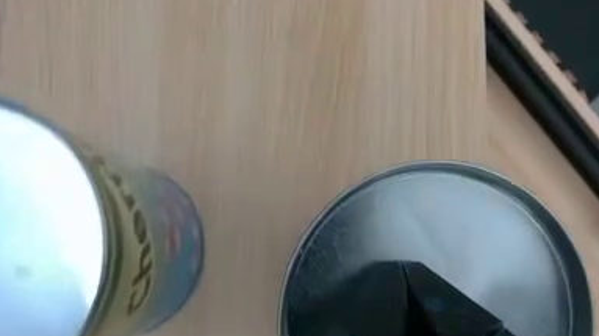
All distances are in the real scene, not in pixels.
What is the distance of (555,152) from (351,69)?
21.9 centimetres

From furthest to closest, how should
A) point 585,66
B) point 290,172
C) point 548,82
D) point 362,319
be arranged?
point 585,66 → point 548,82 → point 290,172 → point 362,319

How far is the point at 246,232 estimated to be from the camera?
20.4cm

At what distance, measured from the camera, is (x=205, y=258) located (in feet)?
0.665

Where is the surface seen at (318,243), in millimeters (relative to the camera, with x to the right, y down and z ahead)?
(5, 17, 116)

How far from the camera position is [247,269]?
202 millimetres

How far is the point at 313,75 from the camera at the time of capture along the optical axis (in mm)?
214

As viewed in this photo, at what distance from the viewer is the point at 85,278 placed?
0.108 meters

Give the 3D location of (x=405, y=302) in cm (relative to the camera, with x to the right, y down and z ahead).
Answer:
(1.8, 2.3, 8.3)

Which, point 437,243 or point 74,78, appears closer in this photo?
point 437,243

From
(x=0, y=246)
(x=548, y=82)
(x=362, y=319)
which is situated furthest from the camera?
(x=548, y=82)

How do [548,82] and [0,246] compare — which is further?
[548,82]

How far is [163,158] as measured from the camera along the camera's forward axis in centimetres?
21.0

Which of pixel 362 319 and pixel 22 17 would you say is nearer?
pixel 362 319

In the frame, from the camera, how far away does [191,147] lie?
21.0cm

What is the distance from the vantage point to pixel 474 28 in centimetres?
21.7

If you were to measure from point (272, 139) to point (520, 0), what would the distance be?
1.204 meters

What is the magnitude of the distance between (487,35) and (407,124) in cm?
18.6

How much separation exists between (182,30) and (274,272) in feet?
0.347

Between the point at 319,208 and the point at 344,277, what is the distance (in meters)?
0.092

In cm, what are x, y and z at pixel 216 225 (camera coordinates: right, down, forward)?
(-3.2, 2.3, 20.5)

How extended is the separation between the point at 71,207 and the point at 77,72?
12.2 cm

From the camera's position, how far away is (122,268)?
11.9 cm
